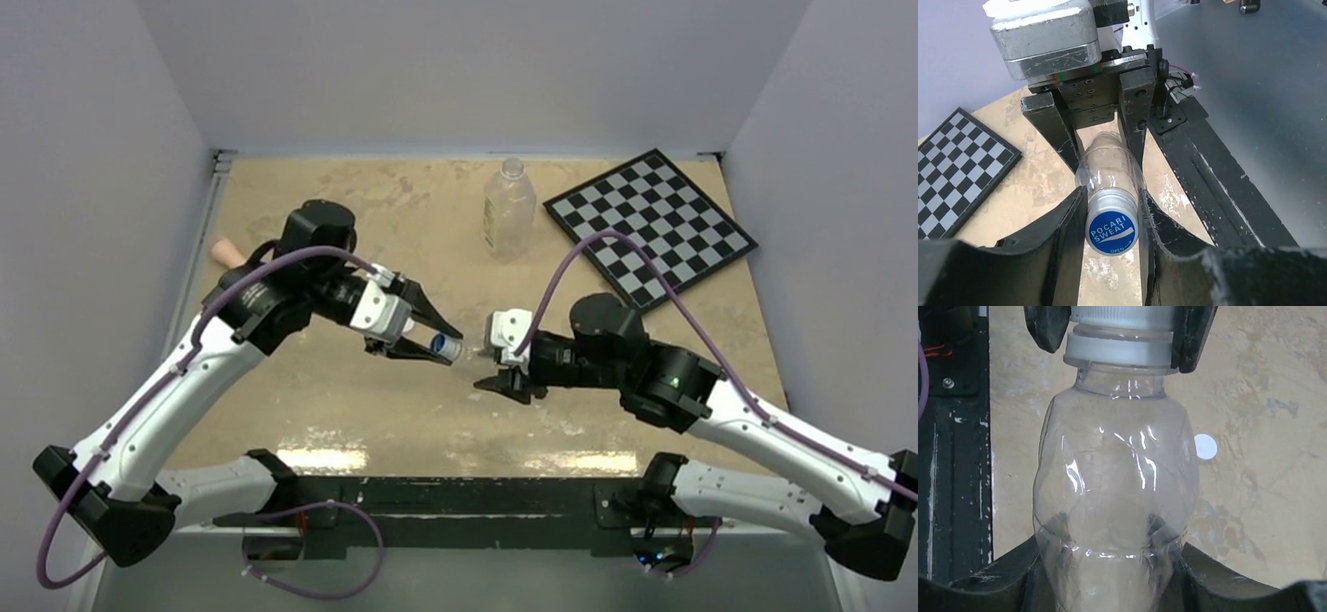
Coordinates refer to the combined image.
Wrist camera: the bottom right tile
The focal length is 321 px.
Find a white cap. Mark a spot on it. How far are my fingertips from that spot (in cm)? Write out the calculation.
Where the fingertips would meet: pixel (1109, 521), depth ≈ 14.9 cm
White cap: pixel (1204, 447), depth ≈ 43.9 cm
Ahead = object depth - fingertip depth = 43.9 - 14.9 = 29.0 cm
Right of the fingertips ≈ 12.8 cm
Down from the fingertips ≈ -6.7 cm
Total distance = √(ahead² + right² + down²) = √(29.0² + 12.8² + (-6.7)²) = 32.4 cm
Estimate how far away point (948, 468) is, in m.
0.374
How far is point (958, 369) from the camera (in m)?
0.410
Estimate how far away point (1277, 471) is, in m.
0.462
